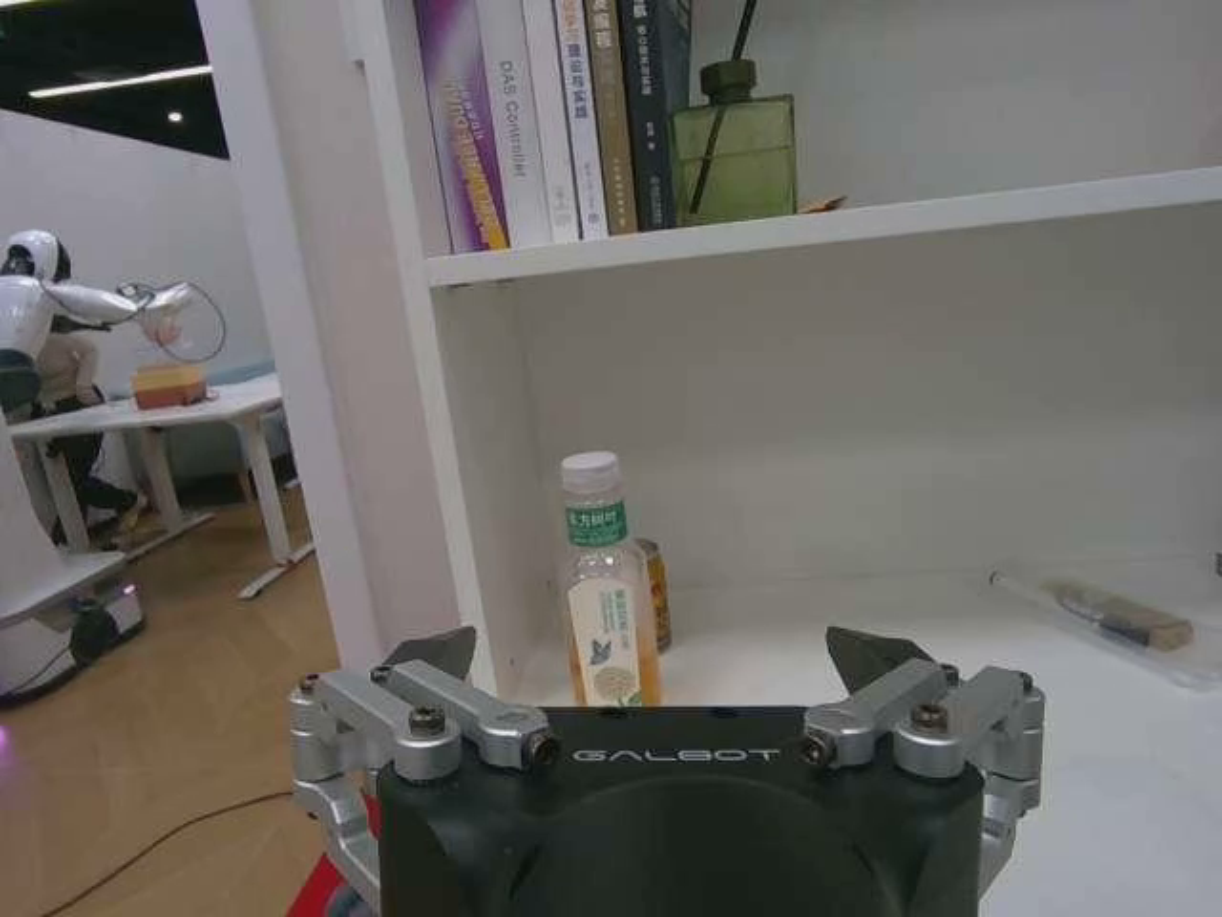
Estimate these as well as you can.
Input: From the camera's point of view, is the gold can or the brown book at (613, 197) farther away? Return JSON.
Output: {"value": "gold can"}
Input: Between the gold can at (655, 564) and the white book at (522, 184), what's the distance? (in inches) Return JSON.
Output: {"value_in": 12.4}
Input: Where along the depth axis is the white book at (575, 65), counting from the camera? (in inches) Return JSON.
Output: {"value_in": 19.3}
